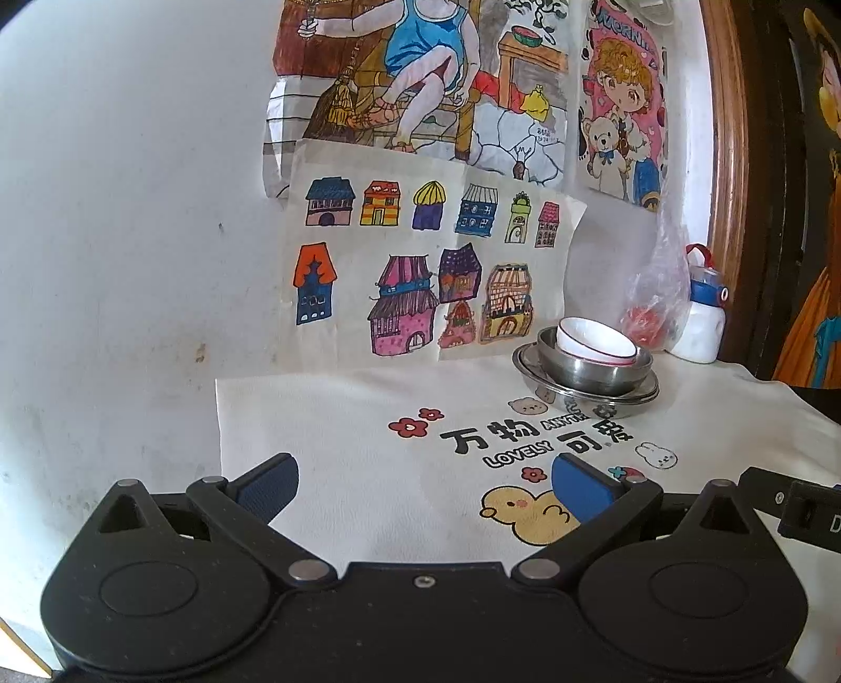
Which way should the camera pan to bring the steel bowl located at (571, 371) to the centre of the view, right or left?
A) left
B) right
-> B
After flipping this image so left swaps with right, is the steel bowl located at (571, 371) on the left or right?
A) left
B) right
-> A
